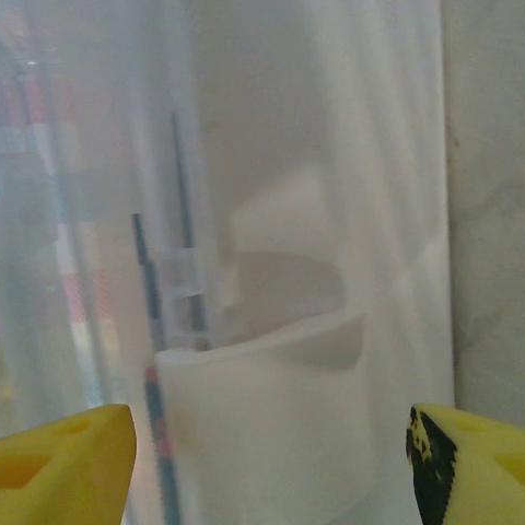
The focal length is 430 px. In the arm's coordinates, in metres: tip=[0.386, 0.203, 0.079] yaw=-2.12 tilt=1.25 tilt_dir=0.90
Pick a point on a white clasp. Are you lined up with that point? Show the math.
White clasp: pixel (268, 406)
Where the gripper would land, going straight down: (269, 426)
Error right in the image ≈ -0.004 m
Error up in the image ≈ 0.001 m
Image right, in the arm's axes = (cos(yaw), sin(yaw)) = (cos(-2.12), sin(-2.12)) = (-0.522, -0.853)
Image up, in the arm's axes = (-sin(yaw), cos(yaw)) = (0.853, -0.522)
Move = error right · image right + error up · image up = -0.004 · (-0.522, -0.853) + 0.001 · (0.853, -0.522) = (0.003, 0.003) m
New position = tip + move = (0.386, 0.203) + (0.003, 0.003) = (0.389, 0.206) m
Distance to move = √(0.003² + 0.003²) = 0.004 m
Lined up (within 0.02 m)? 0.004 < 0.02, so yes
